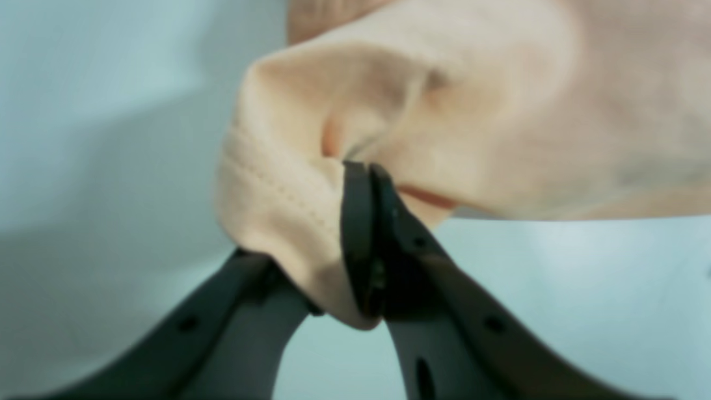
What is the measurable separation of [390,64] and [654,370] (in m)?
0.19

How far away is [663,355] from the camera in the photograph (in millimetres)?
169

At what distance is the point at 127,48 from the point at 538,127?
191mm

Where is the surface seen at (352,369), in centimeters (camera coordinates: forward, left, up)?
(18.2, 0.2, -8.9)

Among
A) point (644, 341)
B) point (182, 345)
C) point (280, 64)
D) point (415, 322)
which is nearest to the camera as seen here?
point (182, 345)

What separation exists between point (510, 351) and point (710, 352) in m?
0.19

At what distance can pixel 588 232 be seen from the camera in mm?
163

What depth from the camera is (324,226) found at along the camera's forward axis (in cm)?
9.3

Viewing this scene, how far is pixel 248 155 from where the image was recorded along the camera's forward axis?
9.7cm

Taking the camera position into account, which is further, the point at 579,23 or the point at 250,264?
the point at 579,23

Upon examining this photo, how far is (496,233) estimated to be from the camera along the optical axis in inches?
6.55

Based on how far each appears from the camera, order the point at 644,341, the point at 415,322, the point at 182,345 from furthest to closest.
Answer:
the point at 644,341
the point at 415,322
the point at 182,345

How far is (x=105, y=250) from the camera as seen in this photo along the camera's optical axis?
0.603ft

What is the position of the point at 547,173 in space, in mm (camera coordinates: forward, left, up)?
(146, -78, 11)

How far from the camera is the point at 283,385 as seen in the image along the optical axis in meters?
0.19

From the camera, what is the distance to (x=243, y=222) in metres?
0.09

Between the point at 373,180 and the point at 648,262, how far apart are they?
0.14 m

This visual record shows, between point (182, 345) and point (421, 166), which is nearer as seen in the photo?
point (182, 345)

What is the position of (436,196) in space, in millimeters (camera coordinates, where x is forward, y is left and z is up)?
(147, -33, 1)

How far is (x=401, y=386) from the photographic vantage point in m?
0.18

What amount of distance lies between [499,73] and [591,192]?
66 millimetres

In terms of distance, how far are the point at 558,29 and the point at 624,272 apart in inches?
4.41
